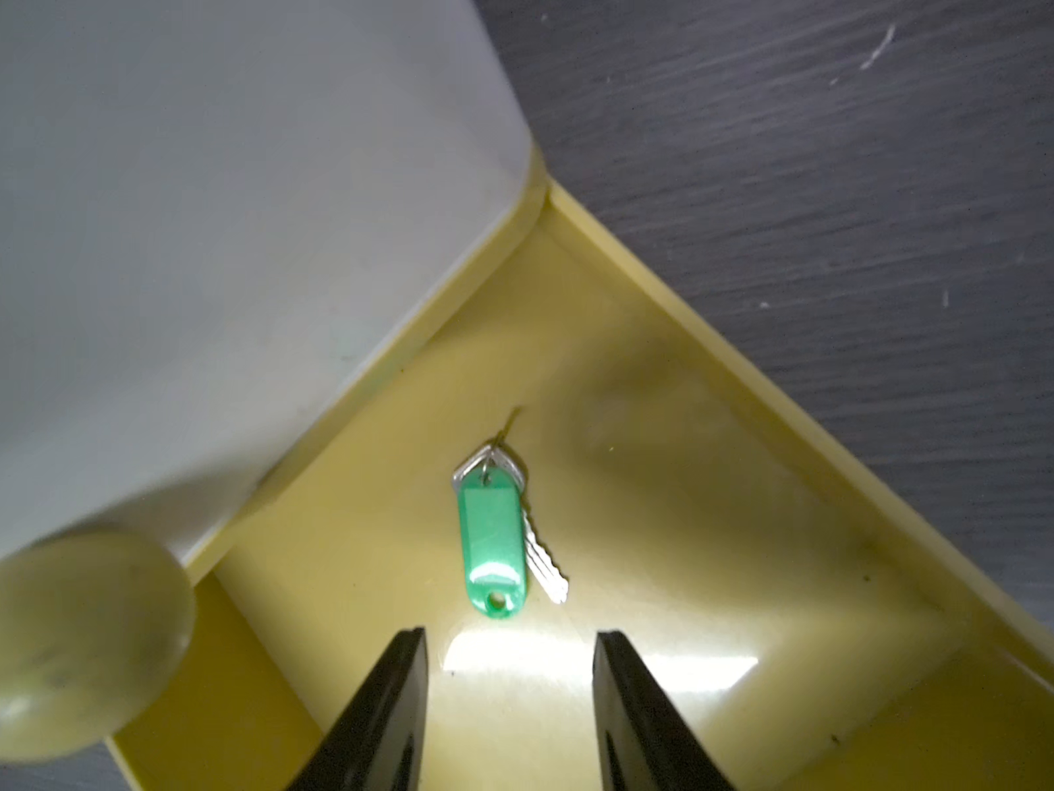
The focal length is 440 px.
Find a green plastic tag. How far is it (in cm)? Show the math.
Pixel: (489, 503)
Opposite edges: (463, 545), (523, 539)
Span in the image = sqrt((523 - 463)^2 + (545 - 539)^2) = 60 px
Actual span ≈ 2.1 cm
Depth = focal length * actual span / span in the image = 440 * 2.1 / 60 = 15.4 cm
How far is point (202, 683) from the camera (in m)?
0.16
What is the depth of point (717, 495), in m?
0.13
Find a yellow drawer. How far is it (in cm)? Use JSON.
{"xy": [845, 663], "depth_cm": 12.3}
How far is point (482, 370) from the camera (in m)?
0.16
